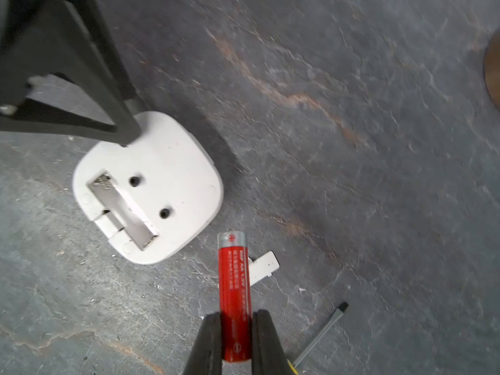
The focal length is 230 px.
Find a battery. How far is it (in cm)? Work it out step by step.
Position in the image: (234, 283)
Edge pixels: (219, 297), (250, 296)
Apparent size = √((250 − 219)² + (297 − 296)²) = 31 px
Actual size ≈ 1.2 cm
Depth = focal length × actual size / apparent size = 230 × 1.2 / 31 = 8.9 cm
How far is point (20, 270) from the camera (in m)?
0.188
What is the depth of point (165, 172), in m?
0.169
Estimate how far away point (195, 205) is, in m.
0.172
